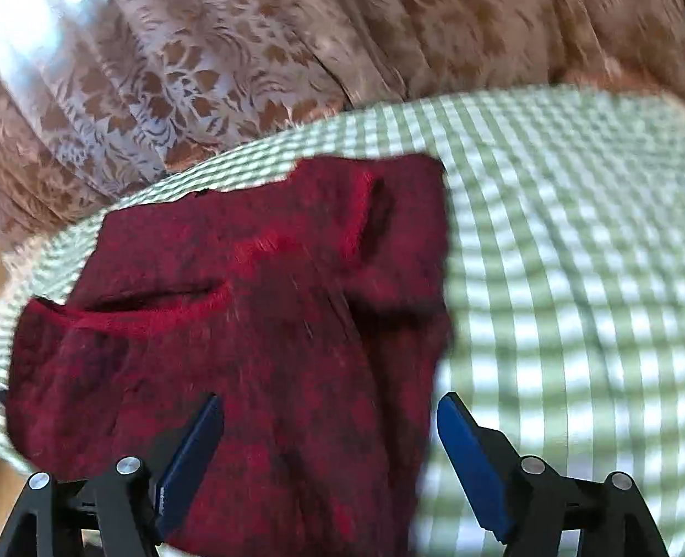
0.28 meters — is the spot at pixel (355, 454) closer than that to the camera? yes
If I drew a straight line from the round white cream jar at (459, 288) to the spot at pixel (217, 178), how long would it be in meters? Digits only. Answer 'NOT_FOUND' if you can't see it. NOT_FOUND
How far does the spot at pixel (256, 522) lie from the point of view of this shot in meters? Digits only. 0.136
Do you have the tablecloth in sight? yes
